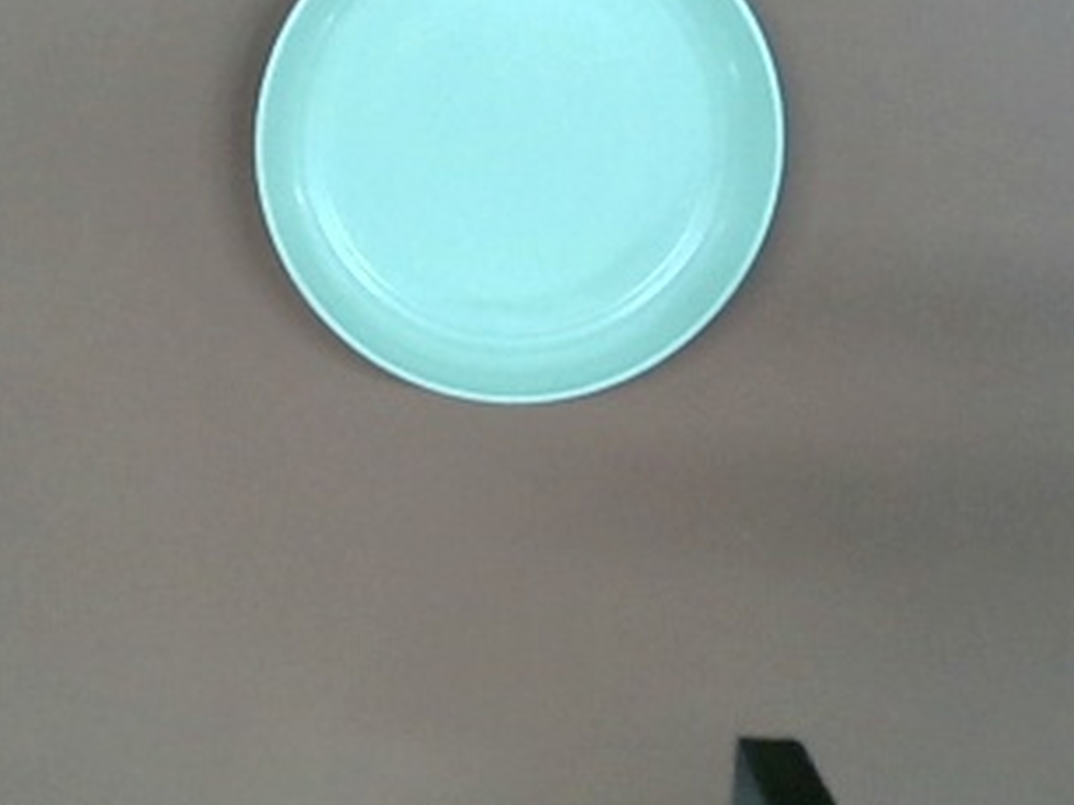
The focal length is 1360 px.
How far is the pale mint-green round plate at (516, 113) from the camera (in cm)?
51.1
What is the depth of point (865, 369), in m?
0.56
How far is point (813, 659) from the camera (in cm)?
58.6
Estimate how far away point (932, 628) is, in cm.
58.3
